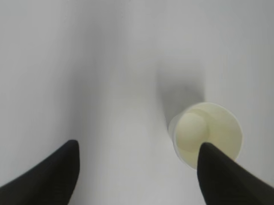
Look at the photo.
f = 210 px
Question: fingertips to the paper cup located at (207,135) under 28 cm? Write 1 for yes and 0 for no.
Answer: 1

